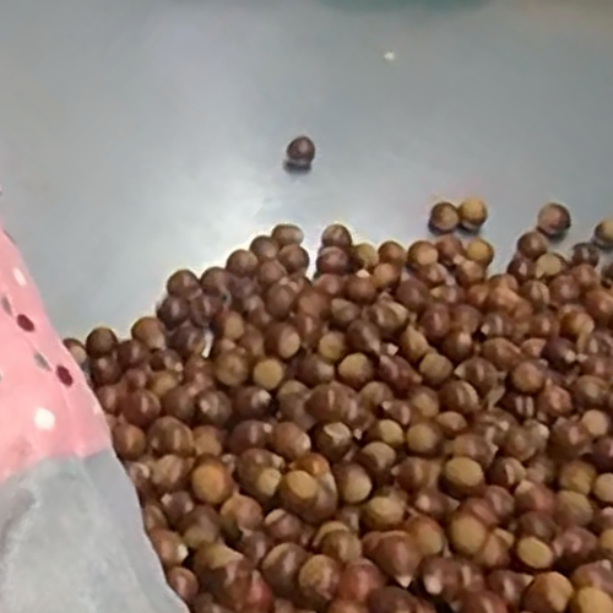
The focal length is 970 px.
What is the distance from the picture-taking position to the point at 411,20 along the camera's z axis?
0.995 m

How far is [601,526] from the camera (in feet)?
1.837

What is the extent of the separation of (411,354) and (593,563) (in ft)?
0.593

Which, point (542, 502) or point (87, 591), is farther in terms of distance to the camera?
point (542, 502)

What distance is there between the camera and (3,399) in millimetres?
356

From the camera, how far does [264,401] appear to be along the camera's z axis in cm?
60.6

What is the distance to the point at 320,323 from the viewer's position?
2.121 feet

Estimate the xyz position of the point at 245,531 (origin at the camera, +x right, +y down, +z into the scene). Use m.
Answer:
(-0.033, 0.118, 0.520)

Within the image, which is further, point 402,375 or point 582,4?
point 582,4

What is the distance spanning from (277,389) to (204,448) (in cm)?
6.6

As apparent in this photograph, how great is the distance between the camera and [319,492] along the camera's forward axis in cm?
55.2

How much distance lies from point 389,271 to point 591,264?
0.150 metres

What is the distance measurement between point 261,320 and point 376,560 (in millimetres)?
209

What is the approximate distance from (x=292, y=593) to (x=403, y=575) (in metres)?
0.055

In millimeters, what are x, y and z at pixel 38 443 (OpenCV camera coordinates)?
(-99, 51, 355)

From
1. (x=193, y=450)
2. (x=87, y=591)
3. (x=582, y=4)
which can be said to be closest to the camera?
(x=87, y=591)

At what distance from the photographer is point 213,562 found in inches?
19.16

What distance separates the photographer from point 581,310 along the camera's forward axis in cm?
70.2

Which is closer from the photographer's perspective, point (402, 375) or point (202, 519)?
point (202, 519)

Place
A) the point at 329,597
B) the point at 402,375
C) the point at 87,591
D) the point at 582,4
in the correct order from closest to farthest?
the point at 87,591, the point at 329,597, the point at 402,375, the point at 582,4

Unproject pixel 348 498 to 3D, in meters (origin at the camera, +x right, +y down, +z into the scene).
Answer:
(0.022, 0.106, 0.555)

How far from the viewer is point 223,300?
67.1 cm

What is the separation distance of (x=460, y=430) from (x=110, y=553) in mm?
304
